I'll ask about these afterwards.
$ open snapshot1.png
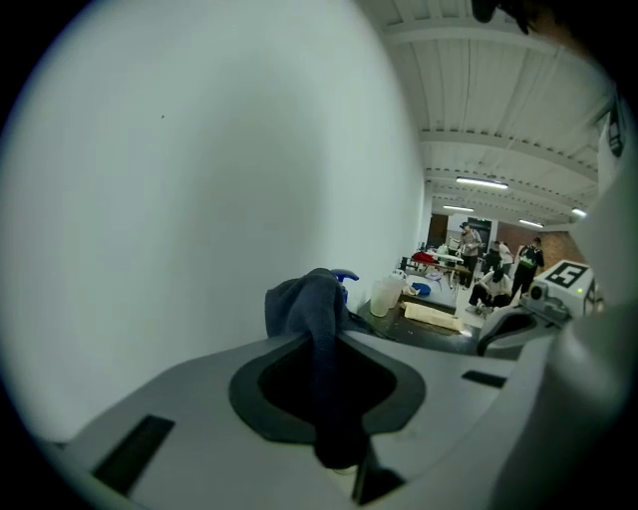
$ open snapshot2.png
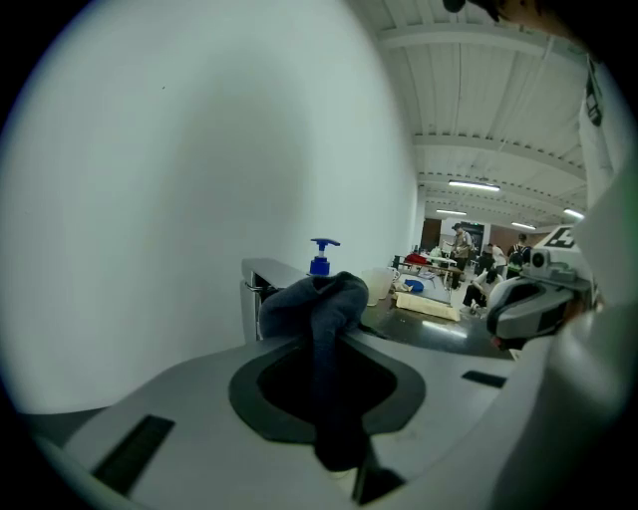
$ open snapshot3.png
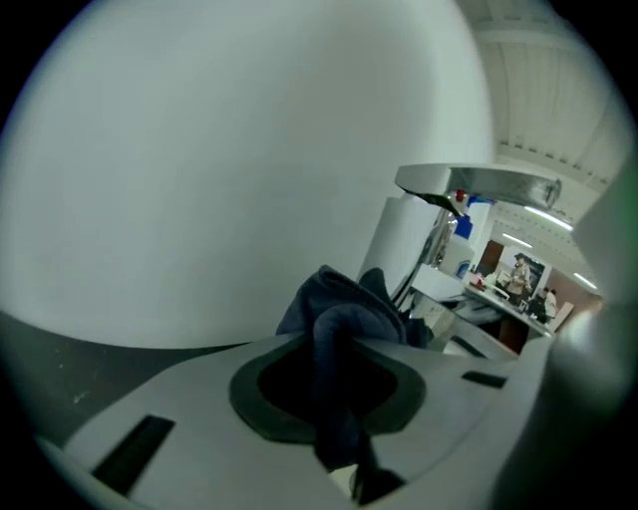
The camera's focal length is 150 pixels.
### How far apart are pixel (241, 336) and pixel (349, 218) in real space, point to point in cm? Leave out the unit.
16.4

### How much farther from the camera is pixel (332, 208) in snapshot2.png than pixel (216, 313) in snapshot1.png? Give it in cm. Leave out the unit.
21.3

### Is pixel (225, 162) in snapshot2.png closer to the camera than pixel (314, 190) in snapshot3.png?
no

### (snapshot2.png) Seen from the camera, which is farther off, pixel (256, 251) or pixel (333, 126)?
pixel (333, 126)

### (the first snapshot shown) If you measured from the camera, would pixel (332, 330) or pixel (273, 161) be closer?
pixel (332, 330)

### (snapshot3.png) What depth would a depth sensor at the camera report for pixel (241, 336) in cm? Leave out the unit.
13.2

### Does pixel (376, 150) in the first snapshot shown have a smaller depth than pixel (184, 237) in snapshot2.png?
no

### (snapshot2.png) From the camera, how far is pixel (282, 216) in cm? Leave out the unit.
25.7

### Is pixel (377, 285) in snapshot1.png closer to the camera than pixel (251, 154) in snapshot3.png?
no

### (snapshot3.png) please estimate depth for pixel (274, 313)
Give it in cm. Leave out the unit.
14.6

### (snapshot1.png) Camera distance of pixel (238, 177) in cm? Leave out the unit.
15.8

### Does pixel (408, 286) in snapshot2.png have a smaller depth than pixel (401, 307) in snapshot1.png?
no

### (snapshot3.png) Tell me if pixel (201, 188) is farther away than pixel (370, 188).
no

